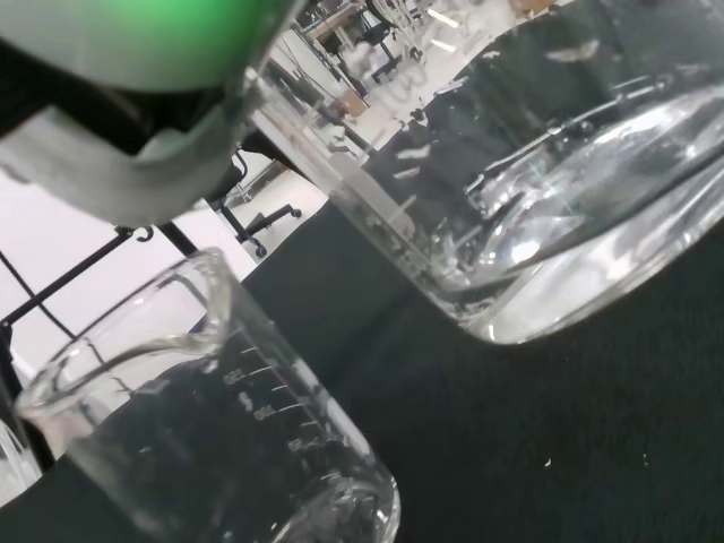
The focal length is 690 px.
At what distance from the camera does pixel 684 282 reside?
0.230 meters

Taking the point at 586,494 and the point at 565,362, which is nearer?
the point at 586,494

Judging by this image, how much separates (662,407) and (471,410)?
6.7 centimetres

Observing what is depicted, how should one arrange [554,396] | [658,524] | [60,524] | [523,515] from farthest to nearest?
[60,524]
[554,396]
[523,515]
[658,524]

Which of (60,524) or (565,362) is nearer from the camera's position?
(565,362)

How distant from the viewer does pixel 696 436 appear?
0.176 meters

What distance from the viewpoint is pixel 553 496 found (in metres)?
0.186

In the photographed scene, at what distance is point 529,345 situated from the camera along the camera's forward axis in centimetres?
25.2

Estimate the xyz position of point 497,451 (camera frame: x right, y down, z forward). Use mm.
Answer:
(41, 55, 214)

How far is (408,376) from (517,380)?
0.189 ft

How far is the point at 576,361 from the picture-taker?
0.229m

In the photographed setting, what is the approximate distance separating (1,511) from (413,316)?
0.289 meters

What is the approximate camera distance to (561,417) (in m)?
0.210

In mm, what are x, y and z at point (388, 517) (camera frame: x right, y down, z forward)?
(7, 76, 216)

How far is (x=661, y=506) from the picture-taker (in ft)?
0.543

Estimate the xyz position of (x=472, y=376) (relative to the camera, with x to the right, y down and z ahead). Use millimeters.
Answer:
(40, 39, 256)

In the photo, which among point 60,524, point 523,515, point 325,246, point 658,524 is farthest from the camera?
point 325,246

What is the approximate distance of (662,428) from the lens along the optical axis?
0.184 m

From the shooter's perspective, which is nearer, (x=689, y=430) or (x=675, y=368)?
(x=689, y=430)

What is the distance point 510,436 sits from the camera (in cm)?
21.6

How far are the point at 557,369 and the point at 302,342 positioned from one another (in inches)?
7.13

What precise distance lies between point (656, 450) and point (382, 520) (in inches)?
3.34
